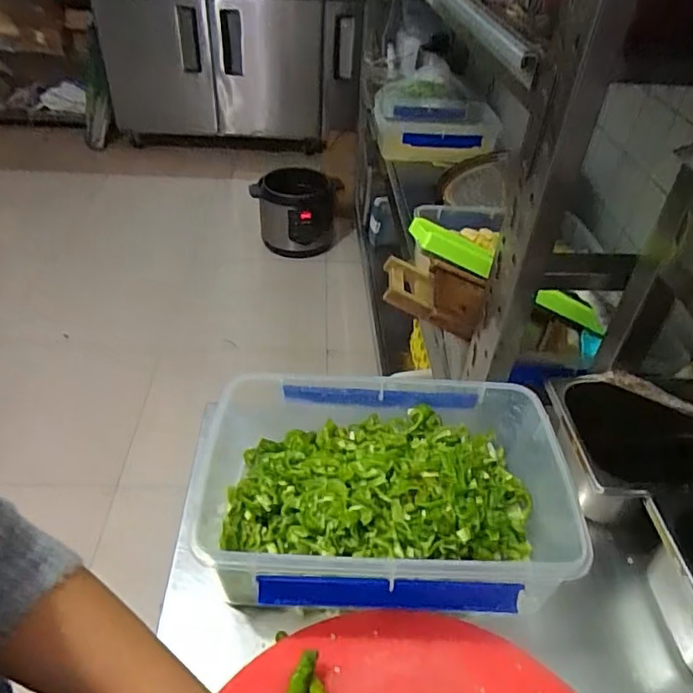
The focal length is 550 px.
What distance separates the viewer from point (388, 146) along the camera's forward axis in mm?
1449

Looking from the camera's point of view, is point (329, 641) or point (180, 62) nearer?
point (329, 641)

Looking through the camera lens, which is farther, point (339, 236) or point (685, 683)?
point (339, 236)

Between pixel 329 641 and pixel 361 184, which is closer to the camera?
pixel 329 641

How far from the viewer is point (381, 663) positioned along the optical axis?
0.494 metres

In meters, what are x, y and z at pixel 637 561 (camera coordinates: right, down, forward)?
(0.319, 0.236, 0.603)

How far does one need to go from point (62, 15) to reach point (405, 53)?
1.360 metres

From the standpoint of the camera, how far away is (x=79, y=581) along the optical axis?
35.6 centimetres

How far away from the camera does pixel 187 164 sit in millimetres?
2441

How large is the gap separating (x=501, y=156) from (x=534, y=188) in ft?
2.820

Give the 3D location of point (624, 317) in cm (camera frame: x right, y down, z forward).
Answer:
(33.4, -3.5, 66.0)

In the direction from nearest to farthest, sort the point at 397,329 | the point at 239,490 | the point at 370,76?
the point at 239,490 < the point at 397,329 < the point at 370,76

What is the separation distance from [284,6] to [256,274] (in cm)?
108.9

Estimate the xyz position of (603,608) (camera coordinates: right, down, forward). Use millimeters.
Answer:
(273, 278, 582)

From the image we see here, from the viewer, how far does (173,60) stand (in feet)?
7.929

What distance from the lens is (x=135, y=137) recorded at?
8.318 feet

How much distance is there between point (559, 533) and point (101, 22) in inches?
99.08

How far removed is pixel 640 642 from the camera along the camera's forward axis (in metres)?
0.551

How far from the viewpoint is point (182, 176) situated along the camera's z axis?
2415 millimetres

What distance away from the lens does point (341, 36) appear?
6.554 ft

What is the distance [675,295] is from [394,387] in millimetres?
326

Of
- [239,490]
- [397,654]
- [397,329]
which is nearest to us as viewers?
[397,654]

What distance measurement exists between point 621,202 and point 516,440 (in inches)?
30.99
